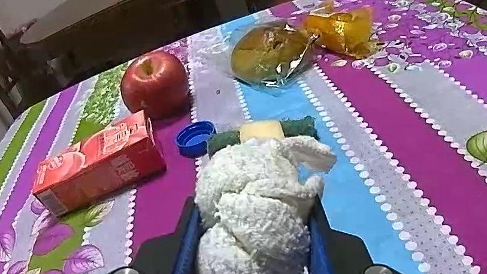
Question: An arrow in the image starts at the orange wrapper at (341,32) and ends at the red apple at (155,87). Ignoring vertical movement, which way does it point, left or right?
a: left b: right
Answer: a: left

Question: Where should a highlight box go to cover the orange wrapper, left or right?
a: left b: right
Answer: b: right

Question: Sliding the camera sideways to get the red apple out of the shot quickest, which way should it move, right or left?
a: left b: right
Answer: b: right

